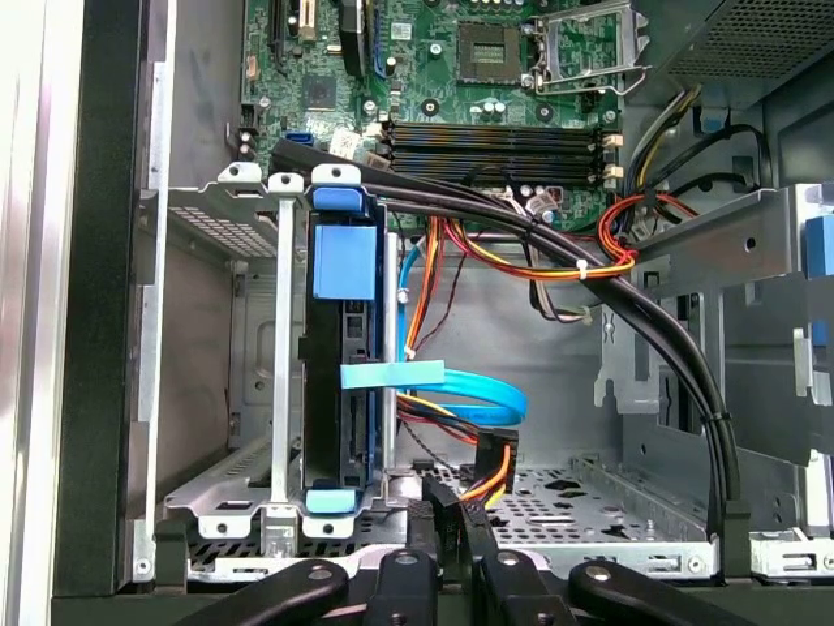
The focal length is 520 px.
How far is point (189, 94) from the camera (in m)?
0.24
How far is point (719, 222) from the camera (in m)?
0.23
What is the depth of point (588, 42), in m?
0.34
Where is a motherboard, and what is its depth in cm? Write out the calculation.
Pixel: (426, 94)
Edges: (243, 115), (618, 115)
Span in pixels = 618 - 243 = 375 px
Real span ≈ 24.1 cm
Depth = focal length * real span / span in pixels = 520 * 24.1 / 375 = 33.4 cm
